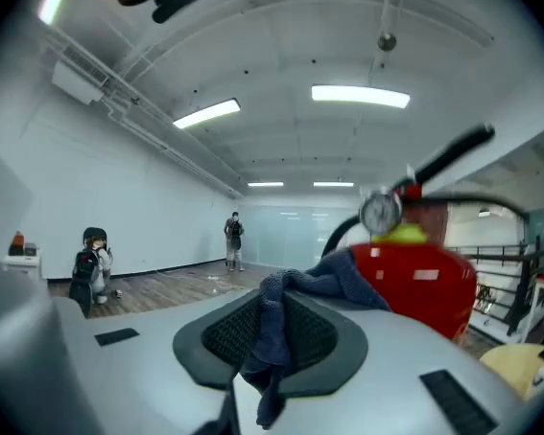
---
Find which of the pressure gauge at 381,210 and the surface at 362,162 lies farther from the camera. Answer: the surface at 362,162
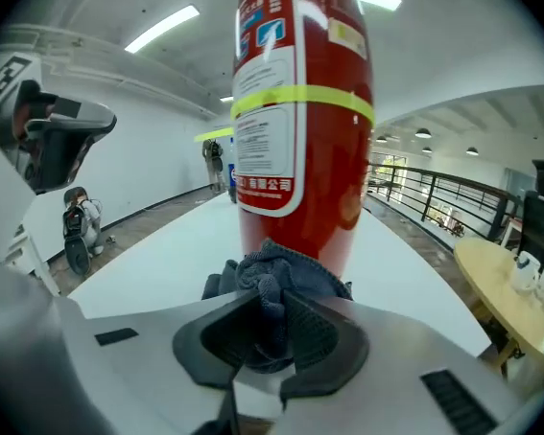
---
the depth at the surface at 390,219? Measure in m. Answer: 2.29 metres
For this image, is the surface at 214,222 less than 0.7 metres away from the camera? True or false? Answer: true
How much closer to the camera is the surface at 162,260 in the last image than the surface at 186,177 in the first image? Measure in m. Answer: 3.38 metres
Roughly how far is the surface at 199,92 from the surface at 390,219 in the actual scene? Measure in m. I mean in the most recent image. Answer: 5.99 metres
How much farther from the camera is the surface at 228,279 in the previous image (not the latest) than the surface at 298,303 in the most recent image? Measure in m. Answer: 3.15 metres
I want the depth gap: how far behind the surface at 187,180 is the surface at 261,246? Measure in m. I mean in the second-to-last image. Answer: 1.63 metres
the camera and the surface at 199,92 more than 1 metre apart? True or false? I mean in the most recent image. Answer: true
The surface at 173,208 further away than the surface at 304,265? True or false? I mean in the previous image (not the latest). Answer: false
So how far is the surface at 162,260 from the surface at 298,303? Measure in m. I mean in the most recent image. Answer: 0.27 metres
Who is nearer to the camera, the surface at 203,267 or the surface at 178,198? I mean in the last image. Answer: the surface at 203,267
